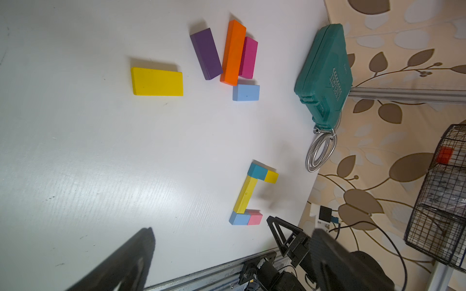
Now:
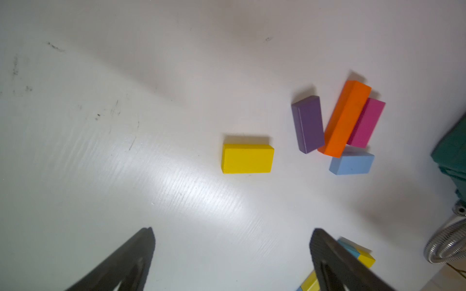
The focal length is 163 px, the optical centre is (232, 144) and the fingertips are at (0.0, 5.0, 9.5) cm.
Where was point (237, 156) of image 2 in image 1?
[148, 78]
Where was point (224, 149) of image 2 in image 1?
[133, 71]
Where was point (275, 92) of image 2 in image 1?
[172, 23]
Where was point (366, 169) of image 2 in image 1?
[256, 97]
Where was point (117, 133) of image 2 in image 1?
out of view
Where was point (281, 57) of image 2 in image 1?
out of view
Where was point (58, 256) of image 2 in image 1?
out of view
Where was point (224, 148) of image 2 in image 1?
[133, 70]
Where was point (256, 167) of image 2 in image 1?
[169, 91]
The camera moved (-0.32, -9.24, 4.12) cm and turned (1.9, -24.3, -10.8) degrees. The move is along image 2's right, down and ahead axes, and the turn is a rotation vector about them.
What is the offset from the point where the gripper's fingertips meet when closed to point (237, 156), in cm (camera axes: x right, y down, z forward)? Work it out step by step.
Same point in image 1: (148, 78)
Lens distortion: small
Without the rotation = (148, 78) rotated by (-1.9, 24.3, 10.8) degrees = (235, 83)
Parallax in y = 83 − 156 = -73 px
Pixels from centre = 83 − 144 = -61 px
Depth = (focal length × move down − pixels from centre × move ahead) ÷ parallax = (163 × (-9.24) − (-61) × 4.12) ÷ (-73) = (-1506.12 − (-251.32)) ÷ (-73) = -1254.8 ÷ (-73) = 17.2 cm
Right of the camera = (x − centre x) × depth ÷ focal length = (237 − 232) × 17.2 ÷ 163 = 0.5 cm
Down from the camera = (y − centre y) × depth ÷ focal length = (156 − 144) × 17.2 ÷ 163 = 1.3 cm
Offset = (right, down, depth) − fingertips = (0.5, 1.3, 17.2) − (0.0, 5.0, 9.5) = (0.5, -3.7, 7.7) cm
Is that point where the fingertips would close? no
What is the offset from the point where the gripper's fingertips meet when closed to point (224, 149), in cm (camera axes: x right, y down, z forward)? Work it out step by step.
Same point in image 1: (133, 71)
Lens distortion: small
Without the rotation = (133, 71) rotated by (-1.9, 24.3, 10.8) degrees = (225, 77)
Parallax in y = 77 − 149 = -72 px
Pixels from centre = 77 − 144 = -67 px
Depth = (focal length × move down − pixels from centre × move ahead) ÷ parallax = (163 × (-9.24) − (-67) × 4.12) ÷ (-72) = (-1506.12 − (-276.04)) ÷ (-72) = -1230.08 ÷ (-72) = 17.1 cm
Right of the camera = (x − centre x) × depth ÷ focal length = (224 − 232) × 17.1 ÷ 163 = -0.8 cm
Down from the camera = (y − centre y) × depth ÷ focal length = (149 − 144) × 17.1 ÷ 163 = 0.5 cm
Offset = (right, down, depth) − fingertips = (-0.8, 0.5, 17.1) − (0.0, 5.0, 9.5) = (-0.8, -4.5, 7.6) cm
Is that point where the fingertips would close? no
